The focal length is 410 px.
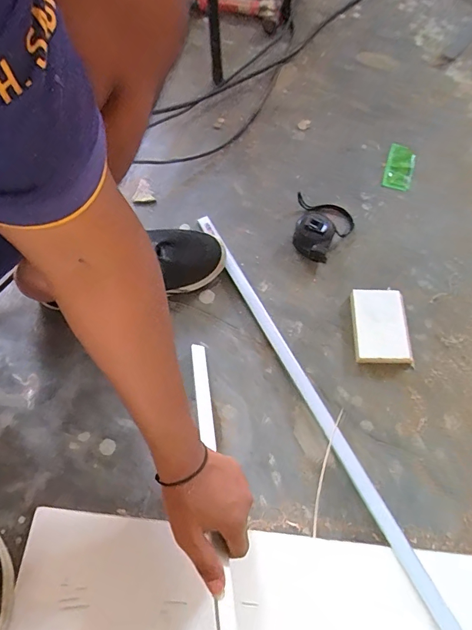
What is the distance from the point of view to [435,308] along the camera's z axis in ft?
1.827

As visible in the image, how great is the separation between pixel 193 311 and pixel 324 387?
20.6 cm

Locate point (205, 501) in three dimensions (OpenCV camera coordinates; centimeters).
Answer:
(-2.9, 17.2, 37.5)

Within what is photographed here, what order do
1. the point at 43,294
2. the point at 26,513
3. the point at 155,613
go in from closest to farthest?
the point at 155,613, the point at 26,513, the point at 43,294

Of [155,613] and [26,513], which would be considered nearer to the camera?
[155,613]

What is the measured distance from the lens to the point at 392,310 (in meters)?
0.537

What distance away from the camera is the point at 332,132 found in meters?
0.710

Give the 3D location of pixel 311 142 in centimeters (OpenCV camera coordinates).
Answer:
(12.7, -29.2, 69.0)

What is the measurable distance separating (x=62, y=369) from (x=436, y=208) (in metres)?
0.598

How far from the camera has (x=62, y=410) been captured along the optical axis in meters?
0.520

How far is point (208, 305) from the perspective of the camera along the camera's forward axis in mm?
577

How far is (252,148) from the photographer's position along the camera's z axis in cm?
69.7

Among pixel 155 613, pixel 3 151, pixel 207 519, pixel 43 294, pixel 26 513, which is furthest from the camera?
pixel 43 294

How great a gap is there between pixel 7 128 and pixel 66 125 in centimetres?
3.1

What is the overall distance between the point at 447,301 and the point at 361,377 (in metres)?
0.166

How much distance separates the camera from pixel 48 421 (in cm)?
51.7

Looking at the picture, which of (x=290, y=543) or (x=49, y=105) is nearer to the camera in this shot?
(x=49, y=105)

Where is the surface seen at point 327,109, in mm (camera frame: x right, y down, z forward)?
(159, -355, 704)

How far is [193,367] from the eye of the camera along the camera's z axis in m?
0.535

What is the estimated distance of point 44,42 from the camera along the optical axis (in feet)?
0.595

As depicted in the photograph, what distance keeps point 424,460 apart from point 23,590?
18.29 inches

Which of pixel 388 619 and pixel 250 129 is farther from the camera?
pixel 250 129

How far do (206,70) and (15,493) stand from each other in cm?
71.4
